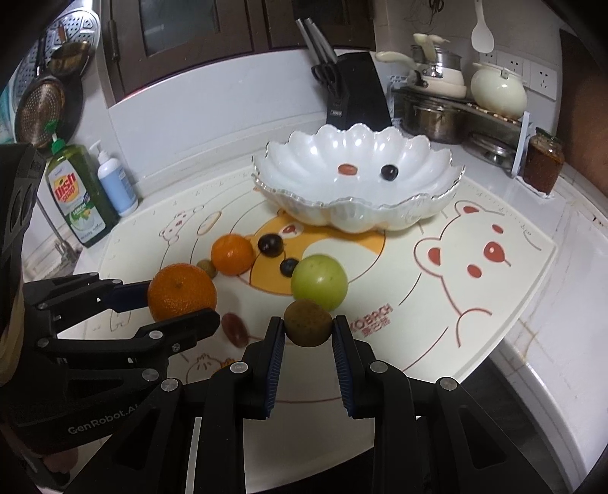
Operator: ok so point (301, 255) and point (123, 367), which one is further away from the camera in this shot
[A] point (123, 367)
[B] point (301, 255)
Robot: B
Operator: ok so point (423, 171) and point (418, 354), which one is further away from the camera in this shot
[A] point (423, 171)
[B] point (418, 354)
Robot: A
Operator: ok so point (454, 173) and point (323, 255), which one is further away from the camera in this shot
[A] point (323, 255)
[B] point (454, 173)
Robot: B
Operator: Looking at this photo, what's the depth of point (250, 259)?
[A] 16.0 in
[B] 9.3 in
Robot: B
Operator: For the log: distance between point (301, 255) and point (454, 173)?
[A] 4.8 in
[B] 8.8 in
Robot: B
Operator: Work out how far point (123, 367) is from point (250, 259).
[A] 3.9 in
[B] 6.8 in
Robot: B
